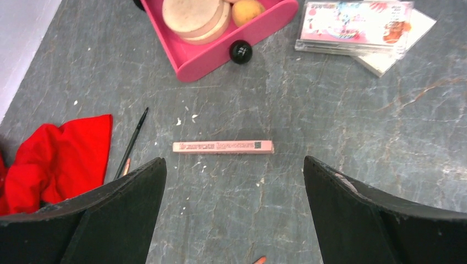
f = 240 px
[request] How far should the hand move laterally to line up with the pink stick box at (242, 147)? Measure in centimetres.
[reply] 0.9cm to the right
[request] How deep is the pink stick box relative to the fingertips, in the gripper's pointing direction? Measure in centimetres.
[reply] 8.8cm
